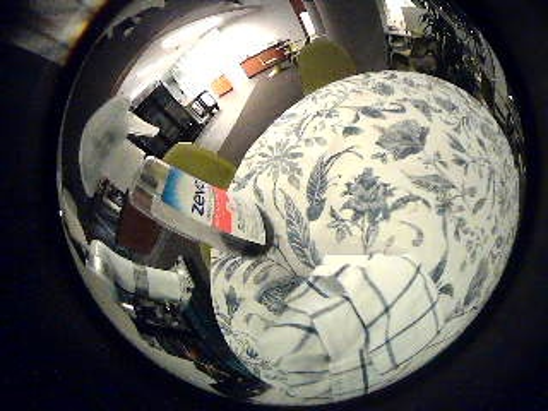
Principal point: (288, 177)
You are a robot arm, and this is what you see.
distance from camera to the spot at (331,125)?
(A) 249 mm
(B) 540 mm
Answer:
(A) 249 mm
distance from camera to the spot at (276,84)?
(A) 1518 mm
(B) 5074 mm
(C) 2776 mm
Answer:
(C) 2776 mm
distance from camera to the spot at (329,285)?
(A) 89 mm
(B) 58 mm
Answer:
(A) 89 mm
distance from camera to the spot at (218,110)?
(A) 1335 mm
(B) 2198 mm
(C) 3619 mm
Answer:
(C) 3619 mm
